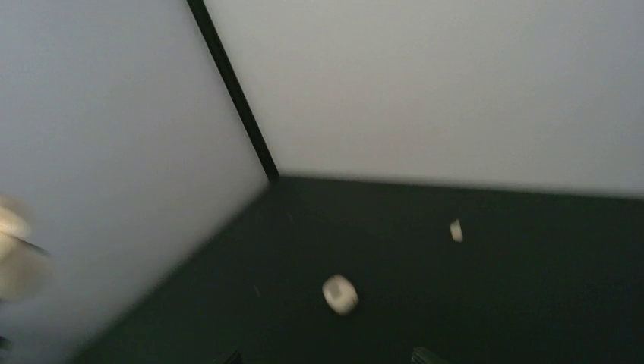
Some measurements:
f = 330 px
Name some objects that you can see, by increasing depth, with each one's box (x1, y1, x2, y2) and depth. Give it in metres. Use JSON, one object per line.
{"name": "small white block", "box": [323, 275, 358, 315], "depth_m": 0.534}
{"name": "small white block", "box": [450, 220, 463, 242], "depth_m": 0.609}

